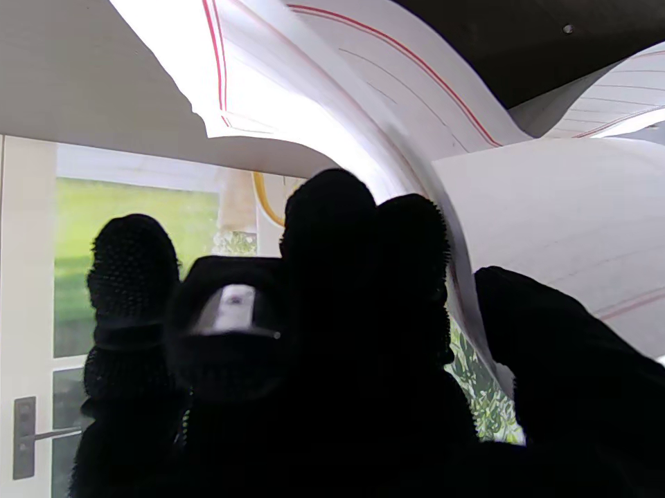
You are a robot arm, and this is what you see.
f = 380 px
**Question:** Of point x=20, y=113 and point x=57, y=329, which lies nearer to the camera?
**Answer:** point x=20, y=113

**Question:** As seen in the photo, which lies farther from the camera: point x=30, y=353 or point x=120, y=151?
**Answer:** point x=120, y=151

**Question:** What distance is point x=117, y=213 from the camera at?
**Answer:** 38.0 cm

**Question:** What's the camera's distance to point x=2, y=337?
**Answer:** 32.0 cm

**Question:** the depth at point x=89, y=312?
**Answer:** 36.0 cm

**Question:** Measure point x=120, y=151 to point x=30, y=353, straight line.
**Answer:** 21.9 cm

